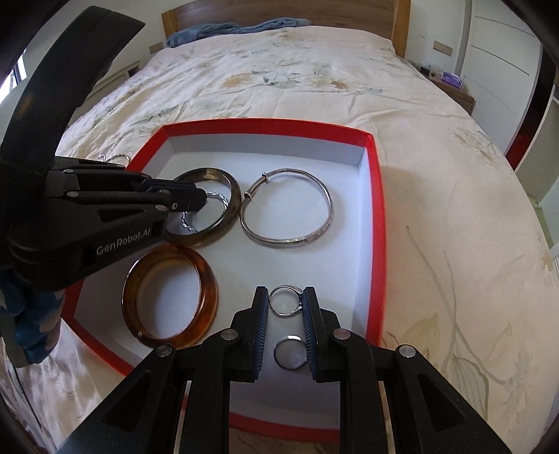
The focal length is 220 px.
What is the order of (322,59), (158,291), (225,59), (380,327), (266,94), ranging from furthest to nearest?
(225,59) > (322,59) > (266,94) > (158,291) > (380,327)

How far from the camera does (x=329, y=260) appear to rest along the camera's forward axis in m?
0.14

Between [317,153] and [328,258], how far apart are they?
97 mm

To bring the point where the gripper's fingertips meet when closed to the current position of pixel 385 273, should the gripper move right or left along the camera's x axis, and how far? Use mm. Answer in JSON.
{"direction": "right", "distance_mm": 48}

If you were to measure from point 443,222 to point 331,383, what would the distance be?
142 millimetres

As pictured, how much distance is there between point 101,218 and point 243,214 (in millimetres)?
103

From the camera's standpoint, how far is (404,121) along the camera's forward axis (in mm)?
211

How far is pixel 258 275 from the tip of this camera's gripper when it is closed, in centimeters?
2.3

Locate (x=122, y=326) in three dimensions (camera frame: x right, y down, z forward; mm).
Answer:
(-120, 65, 115)

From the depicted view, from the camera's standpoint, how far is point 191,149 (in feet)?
0.65

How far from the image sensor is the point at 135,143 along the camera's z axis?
0.24 metres

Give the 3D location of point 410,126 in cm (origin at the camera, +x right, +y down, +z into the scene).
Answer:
(15.3, -13.6, 20.4)

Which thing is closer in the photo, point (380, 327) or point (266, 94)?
point (380, 327)

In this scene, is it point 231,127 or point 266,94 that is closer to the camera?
point 231,127

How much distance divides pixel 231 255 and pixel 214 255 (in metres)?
0.01

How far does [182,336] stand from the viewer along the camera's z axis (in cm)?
10.9

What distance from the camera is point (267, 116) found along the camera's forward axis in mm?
224

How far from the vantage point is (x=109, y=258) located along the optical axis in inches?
2.70

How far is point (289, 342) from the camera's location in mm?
115

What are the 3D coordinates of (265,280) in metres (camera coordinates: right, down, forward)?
(-0.012, 0.027, 0.135)

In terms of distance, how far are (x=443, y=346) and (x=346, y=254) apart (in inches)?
3.70

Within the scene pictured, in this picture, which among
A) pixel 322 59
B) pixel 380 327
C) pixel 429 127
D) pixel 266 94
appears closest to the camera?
pixel 380 327

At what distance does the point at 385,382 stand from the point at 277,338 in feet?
0.23

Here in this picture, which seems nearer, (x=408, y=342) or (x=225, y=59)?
(x=408, y=342)

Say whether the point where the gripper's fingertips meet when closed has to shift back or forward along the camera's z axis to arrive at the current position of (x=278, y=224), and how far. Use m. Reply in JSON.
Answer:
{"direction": "forward", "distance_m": 0.025}

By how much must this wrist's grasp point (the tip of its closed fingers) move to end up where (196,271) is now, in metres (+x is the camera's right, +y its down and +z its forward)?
(-0.061, -0.014, 0.007)

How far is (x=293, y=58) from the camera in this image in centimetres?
46.8
